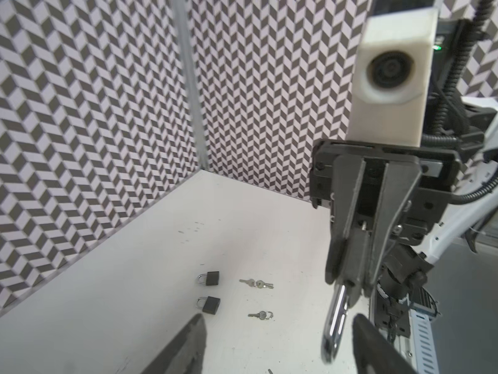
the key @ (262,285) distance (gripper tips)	43.4 centimeters
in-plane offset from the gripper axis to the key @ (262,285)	left: 3.0 centimeters, down: 30.0 centimeters
